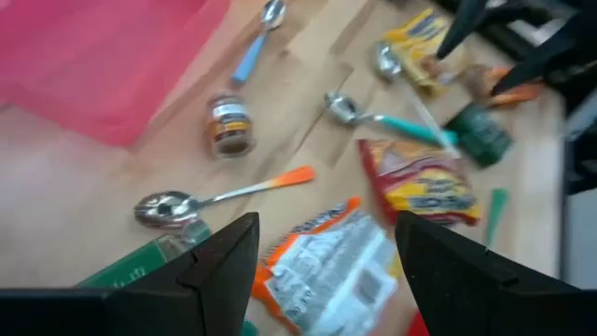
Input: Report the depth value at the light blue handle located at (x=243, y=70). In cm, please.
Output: approximately 33.4 centimeters
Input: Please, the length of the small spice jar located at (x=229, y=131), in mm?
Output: approximately 62 millimeters
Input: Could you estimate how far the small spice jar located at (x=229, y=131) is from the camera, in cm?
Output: approximately 27.0 centimeters
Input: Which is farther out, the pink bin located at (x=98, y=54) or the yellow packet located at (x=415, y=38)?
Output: the yellow packet
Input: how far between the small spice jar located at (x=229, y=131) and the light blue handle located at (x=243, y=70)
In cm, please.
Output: approximately 9.9 centimeters
